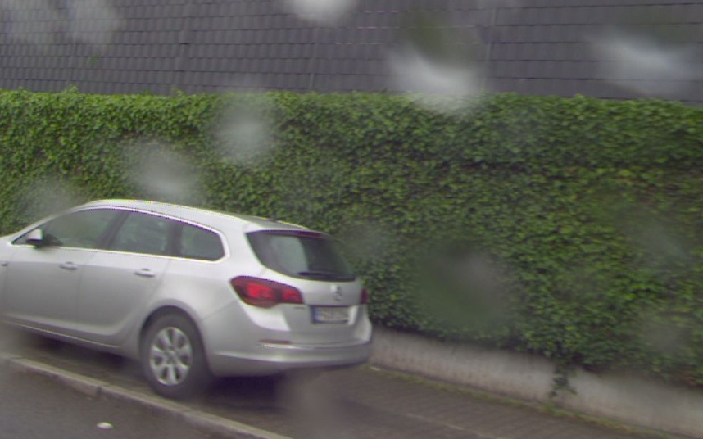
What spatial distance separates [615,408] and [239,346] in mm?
4114

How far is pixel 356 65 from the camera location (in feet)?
34.2

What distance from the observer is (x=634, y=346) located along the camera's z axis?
25.1ft

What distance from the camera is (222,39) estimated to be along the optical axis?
11968mm

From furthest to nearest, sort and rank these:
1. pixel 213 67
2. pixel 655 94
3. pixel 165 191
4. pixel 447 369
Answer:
pixel 213 67
pixel 165 191
pixel 447 369
pixel 655 94

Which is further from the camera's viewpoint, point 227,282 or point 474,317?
point 474,317

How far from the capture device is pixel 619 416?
796 centimetres

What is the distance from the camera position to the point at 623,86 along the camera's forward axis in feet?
28.2

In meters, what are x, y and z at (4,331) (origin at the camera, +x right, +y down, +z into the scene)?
(-3.37, 1.05, 7.96)

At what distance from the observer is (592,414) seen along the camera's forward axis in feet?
26.1

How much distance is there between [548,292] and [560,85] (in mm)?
2343

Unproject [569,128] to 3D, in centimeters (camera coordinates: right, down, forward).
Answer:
(223, -89, 818)

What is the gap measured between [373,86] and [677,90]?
360 cm

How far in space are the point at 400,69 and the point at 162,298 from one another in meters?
4.84

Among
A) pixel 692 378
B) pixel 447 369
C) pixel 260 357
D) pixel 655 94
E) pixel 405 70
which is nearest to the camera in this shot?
pixel 260 357

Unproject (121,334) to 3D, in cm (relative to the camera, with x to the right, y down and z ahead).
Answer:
(-189, 91, 671)

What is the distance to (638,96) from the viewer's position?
335 inches

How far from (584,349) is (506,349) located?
3.28 ft

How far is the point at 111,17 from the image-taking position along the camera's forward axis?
13327mm

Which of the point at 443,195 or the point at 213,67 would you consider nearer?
the point at 443,195

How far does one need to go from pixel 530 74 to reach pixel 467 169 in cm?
135

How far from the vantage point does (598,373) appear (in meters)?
8.15

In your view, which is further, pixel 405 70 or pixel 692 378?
pixel 405 70
